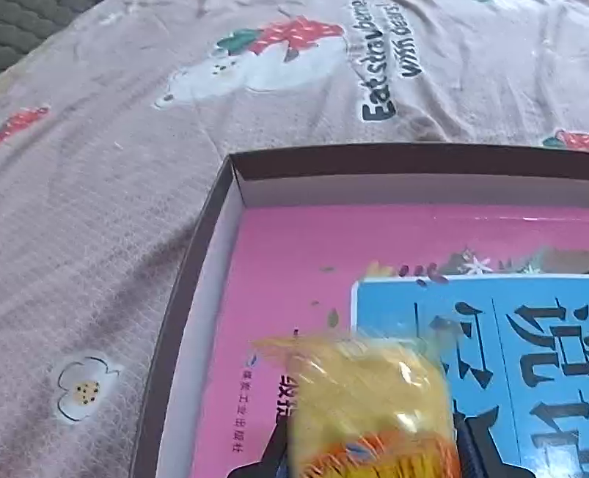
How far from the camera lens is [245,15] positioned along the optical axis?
45.3 cm

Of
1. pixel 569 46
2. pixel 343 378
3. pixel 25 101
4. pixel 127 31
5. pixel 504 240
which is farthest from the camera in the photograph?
pixel 127 31

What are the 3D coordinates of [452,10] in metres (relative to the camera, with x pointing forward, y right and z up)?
(0.411, 0.149, 0.245)

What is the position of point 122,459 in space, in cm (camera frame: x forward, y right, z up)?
(15.0, -7.0, -7.9)

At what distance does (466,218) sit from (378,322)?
0.073 metres

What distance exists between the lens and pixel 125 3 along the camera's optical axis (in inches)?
24.71

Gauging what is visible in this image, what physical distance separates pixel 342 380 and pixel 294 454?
0.020 meters

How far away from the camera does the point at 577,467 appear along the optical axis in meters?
0.117

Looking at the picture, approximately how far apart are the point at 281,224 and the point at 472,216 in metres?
0.093

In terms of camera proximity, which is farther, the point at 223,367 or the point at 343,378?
the point at 223,367

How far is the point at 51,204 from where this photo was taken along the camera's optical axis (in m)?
0.271

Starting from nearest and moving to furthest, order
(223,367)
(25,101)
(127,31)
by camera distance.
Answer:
(223,367) → (25,101) → (127,31)

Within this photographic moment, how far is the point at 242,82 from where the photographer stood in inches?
13.15

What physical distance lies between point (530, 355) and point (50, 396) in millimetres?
201

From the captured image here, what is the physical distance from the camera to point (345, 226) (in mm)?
215

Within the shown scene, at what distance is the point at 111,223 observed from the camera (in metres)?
0.243

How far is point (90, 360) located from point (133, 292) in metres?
0.038

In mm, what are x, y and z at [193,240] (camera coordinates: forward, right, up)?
(185, -42, 0)

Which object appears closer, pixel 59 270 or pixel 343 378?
pixel 343 378

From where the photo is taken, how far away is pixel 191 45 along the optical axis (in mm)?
411

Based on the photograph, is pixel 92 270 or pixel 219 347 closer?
pixel 219 347

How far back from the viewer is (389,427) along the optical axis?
0.088 m

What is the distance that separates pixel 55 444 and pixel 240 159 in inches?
6.14
